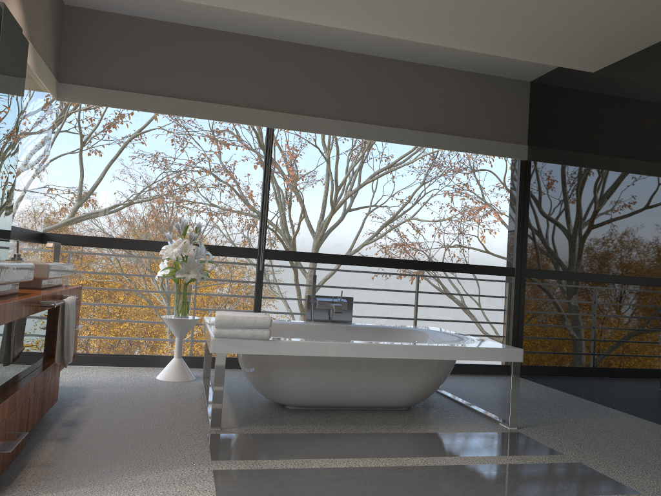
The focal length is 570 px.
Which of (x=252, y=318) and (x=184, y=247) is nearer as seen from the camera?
(x=252, y=318)

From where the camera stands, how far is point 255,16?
4.78m

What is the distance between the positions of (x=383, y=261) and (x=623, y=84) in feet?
8.19

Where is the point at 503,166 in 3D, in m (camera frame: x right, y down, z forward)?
(2.48, -1.09, 8.21)

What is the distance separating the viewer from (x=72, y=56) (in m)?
4.80

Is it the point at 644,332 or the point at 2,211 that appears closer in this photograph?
the point at 2,211

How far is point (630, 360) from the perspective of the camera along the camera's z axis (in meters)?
4.30

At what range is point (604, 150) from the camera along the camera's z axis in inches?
187

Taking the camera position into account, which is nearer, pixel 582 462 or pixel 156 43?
pixel 582 462

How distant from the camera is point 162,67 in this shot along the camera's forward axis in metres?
4.98

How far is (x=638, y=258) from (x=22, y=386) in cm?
412

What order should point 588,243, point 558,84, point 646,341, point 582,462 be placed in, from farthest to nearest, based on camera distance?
point 558,84, point 588,243, point 646,341, point 582,462

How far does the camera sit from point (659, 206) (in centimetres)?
415

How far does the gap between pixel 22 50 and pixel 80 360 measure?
2.45 metres

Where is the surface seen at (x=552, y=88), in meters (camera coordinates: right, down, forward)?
(2.14, -1.47, 5.50)

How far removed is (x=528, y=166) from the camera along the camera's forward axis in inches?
228

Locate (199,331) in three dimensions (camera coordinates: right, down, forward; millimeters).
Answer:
(-8106, 5511, 35321)

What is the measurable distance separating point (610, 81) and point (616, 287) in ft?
5.59

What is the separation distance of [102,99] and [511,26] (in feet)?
10.9

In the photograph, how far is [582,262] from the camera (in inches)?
193

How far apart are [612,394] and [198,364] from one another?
339cm

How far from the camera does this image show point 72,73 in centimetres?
479

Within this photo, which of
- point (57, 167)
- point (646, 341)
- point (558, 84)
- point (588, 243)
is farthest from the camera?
point (57, 167)
